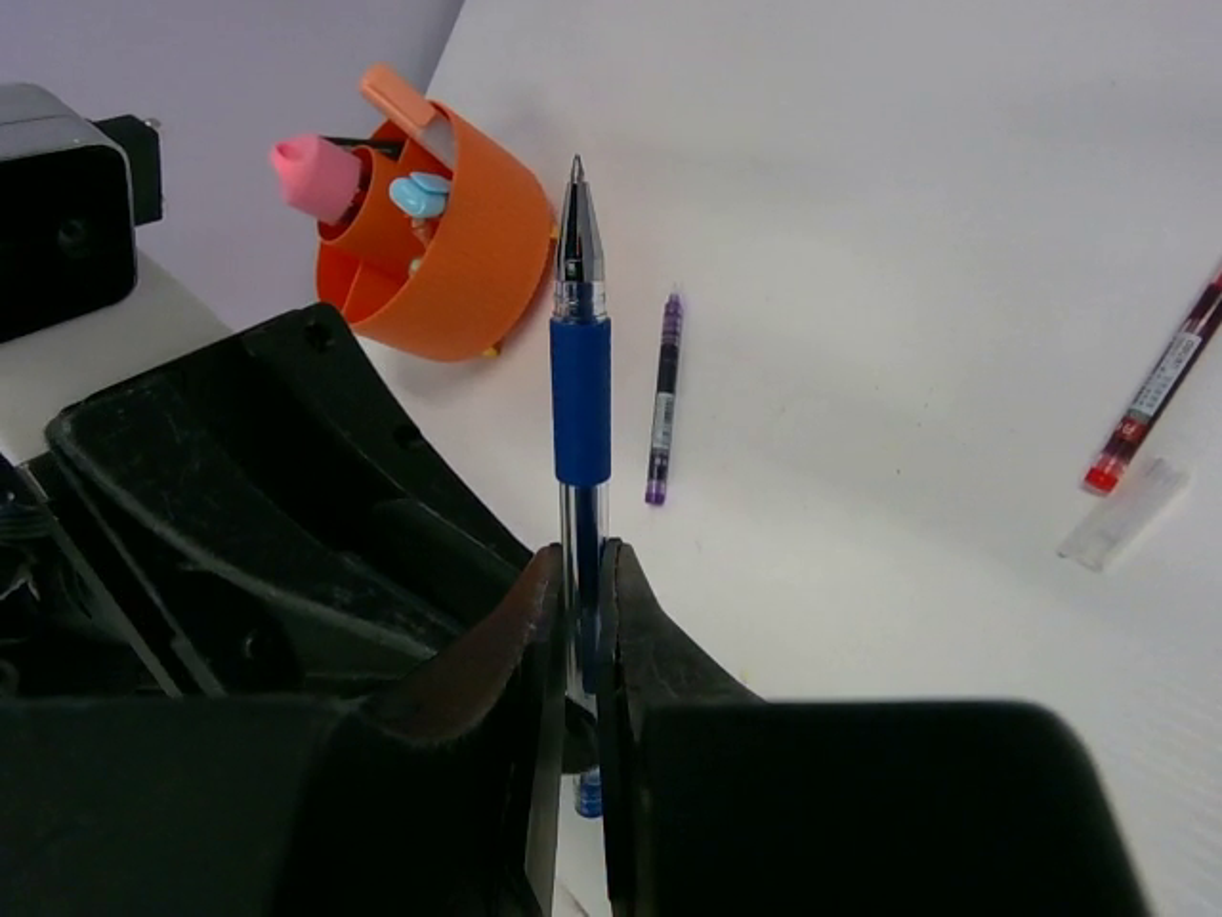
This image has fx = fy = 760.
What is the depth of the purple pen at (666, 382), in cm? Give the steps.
True size ≈ 11.5 cm
Edges: (655, 505), (675, 294)
Size in the image = √((675 − 655)² + (505 − 294)²) = 212 px
Depth = focal length × true size / size in the image = 760 × 11.5 / 212 = 41.2 cm
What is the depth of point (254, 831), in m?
0.03
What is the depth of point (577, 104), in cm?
50.9
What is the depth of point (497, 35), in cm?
60.2
